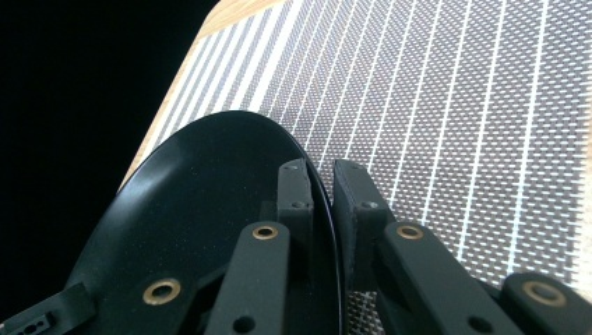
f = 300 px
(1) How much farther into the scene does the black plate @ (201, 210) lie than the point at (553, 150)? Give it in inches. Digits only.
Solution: 3.8
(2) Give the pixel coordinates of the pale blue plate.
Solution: Not in this picture
